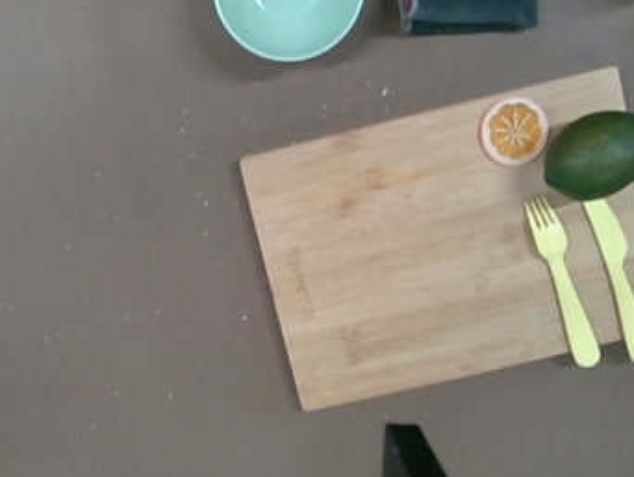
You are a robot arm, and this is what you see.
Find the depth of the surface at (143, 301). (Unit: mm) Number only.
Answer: 652
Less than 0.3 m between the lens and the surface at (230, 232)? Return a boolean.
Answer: false
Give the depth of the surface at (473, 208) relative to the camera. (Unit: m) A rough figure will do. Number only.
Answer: 0.64
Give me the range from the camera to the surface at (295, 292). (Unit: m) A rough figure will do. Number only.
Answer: 0.65
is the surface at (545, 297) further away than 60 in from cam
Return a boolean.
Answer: false
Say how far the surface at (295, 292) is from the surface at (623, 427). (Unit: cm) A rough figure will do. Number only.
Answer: 33
